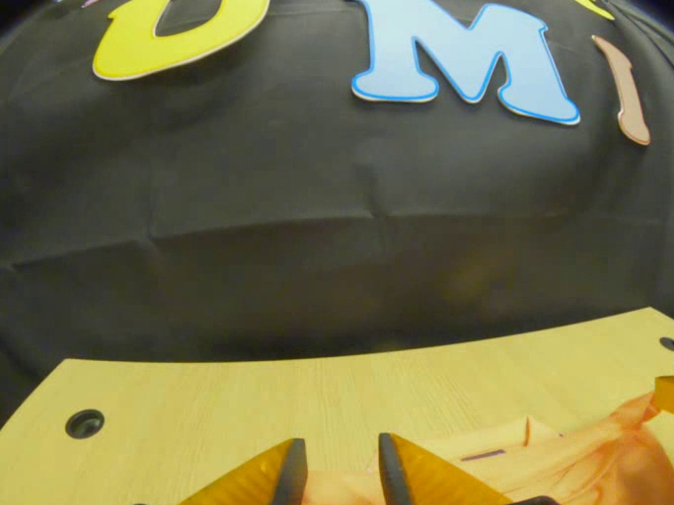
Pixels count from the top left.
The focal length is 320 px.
The straight-line distance between pixel 336,280 and the light wooden table at 301,397 is 169 mm.
distance from pixel 156,127 to pixel 486,210 is roughly 456 mm
When pixel 209,91 and the light wooden table at 301,397 are compared by camera distance, the farther is pixel 209,91.
Along the camera's viewing axis, pixel 179,416 is 251 mm out.
